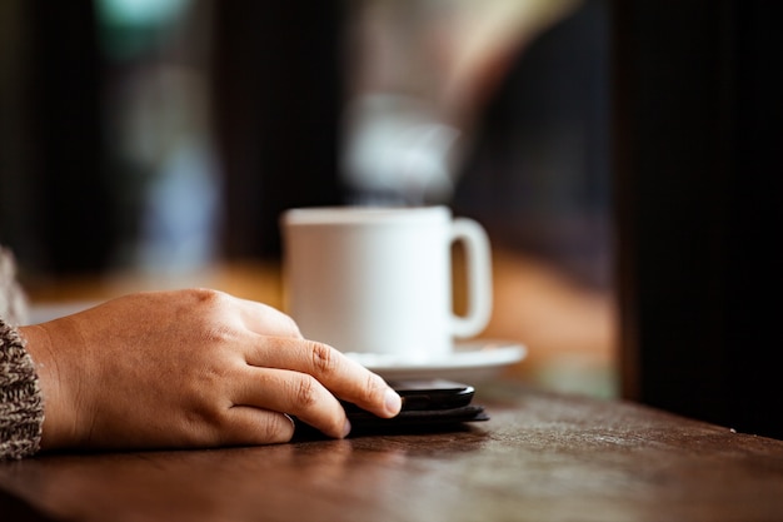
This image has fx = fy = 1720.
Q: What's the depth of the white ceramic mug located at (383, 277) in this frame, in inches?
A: Depth: 37.8 inches.
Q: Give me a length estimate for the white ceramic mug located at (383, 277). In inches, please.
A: Somewhere around 4.6 inches.
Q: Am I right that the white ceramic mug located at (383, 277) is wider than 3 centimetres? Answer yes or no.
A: Yes
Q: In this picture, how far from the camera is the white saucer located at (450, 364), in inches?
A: Maybe 35.9 inches.
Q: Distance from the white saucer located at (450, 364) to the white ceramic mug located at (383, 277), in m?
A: Roughly 0.076 metres.
